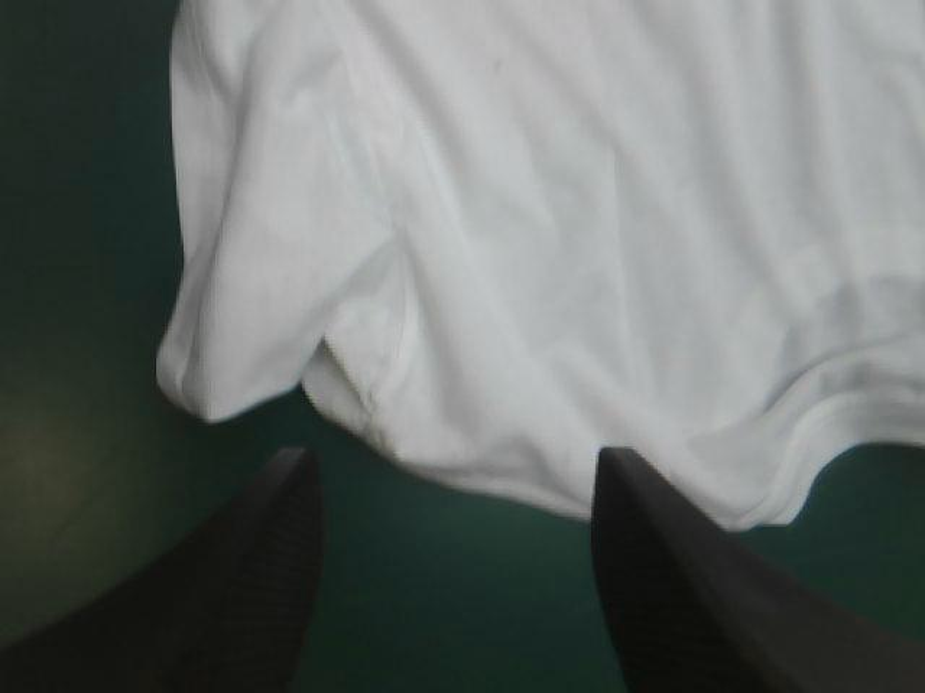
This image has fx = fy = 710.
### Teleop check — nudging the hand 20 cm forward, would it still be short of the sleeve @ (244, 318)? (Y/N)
N.

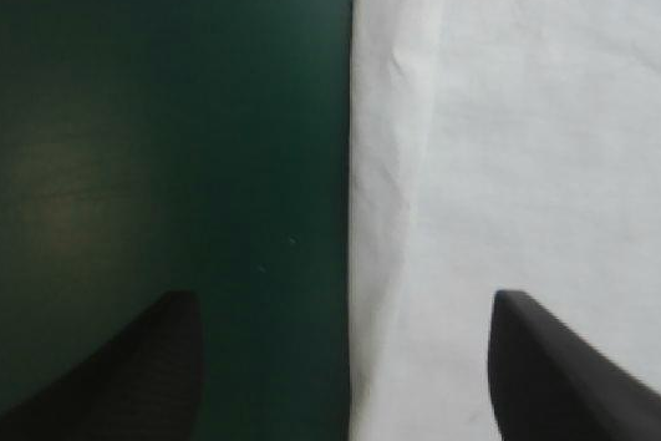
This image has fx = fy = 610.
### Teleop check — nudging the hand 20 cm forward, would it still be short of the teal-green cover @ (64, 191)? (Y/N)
N.

